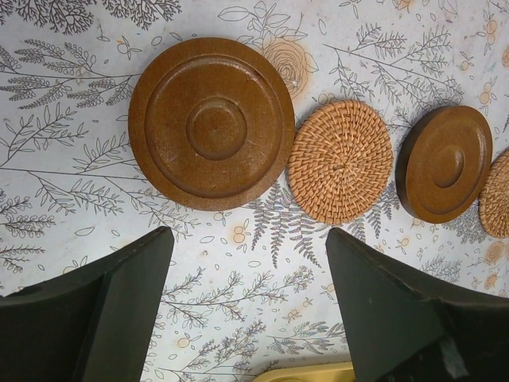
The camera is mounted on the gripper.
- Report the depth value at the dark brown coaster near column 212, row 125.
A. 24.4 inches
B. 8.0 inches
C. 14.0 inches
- B
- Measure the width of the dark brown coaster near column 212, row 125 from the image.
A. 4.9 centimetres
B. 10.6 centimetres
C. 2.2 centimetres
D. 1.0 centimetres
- B
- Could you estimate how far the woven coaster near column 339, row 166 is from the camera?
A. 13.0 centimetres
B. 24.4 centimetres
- B
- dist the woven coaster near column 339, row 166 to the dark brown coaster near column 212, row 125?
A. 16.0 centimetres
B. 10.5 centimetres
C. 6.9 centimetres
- B
